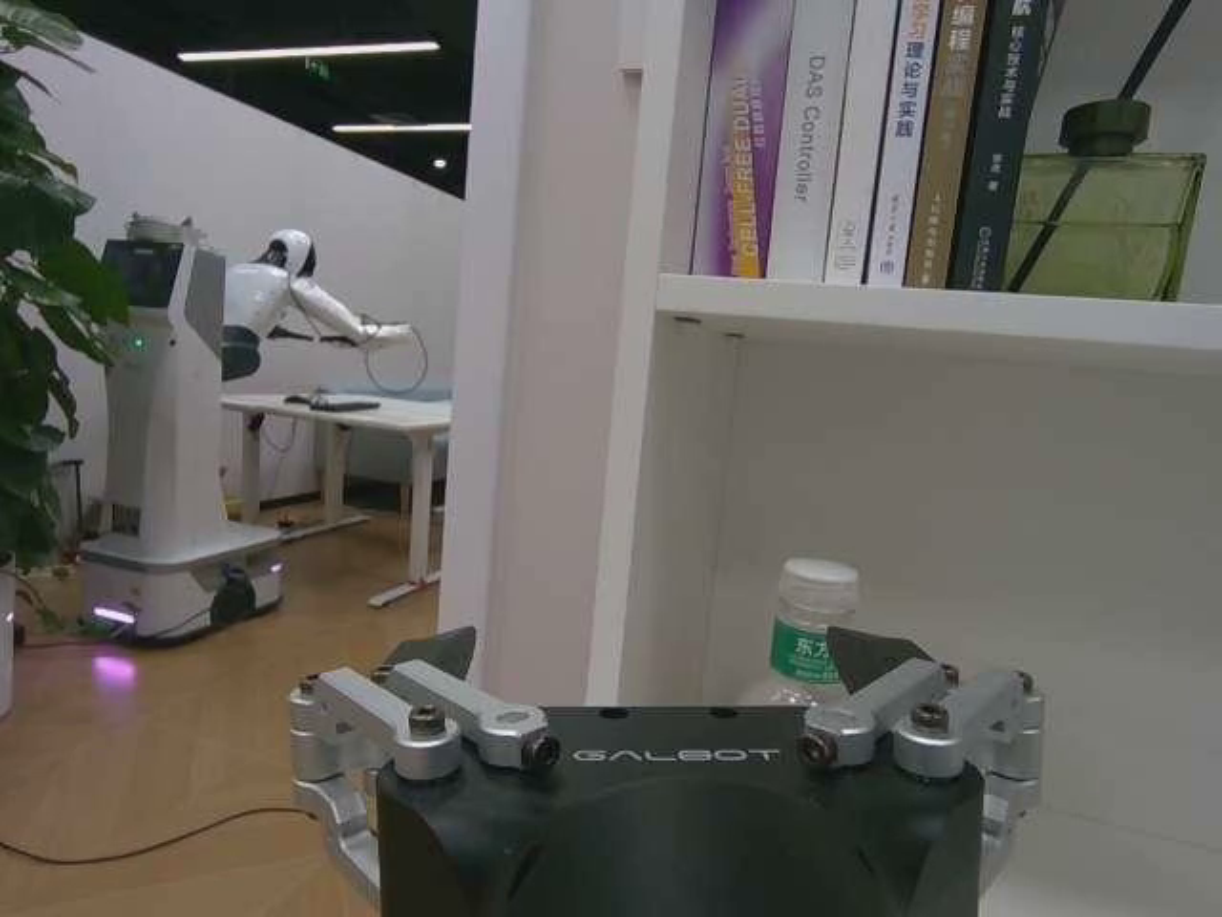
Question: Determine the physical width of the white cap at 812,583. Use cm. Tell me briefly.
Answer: About 2.4 cm across.

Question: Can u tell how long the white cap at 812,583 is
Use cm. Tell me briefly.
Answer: 4.0 cm, roughly.

